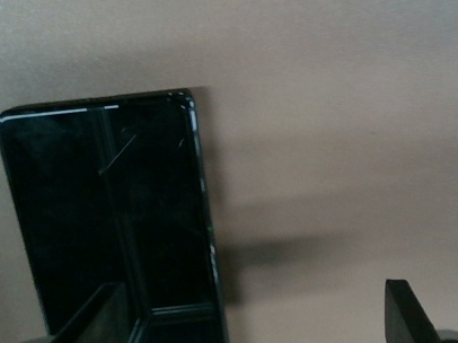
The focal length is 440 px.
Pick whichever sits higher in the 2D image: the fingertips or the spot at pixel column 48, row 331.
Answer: The fingertips are higher in the 2D image.
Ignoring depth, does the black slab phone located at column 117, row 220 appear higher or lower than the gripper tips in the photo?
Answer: In the photo, the black slab phone located at column 117, row 220 appears higher than the gripper tips.
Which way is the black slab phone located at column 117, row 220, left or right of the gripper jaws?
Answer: To bring the tool in line with the black slab phone located at column 117, row 220, nudge it left.
